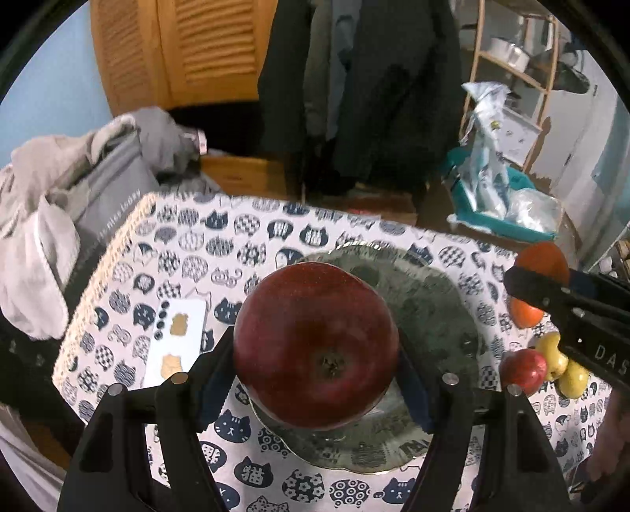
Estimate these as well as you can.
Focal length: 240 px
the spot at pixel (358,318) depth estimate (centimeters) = 7.8
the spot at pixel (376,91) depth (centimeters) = 35.2
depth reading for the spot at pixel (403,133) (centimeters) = 49.5
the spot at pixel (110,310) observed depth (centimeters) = 25.8
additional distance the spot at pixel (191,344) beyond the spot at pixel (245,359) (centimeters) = 17.4
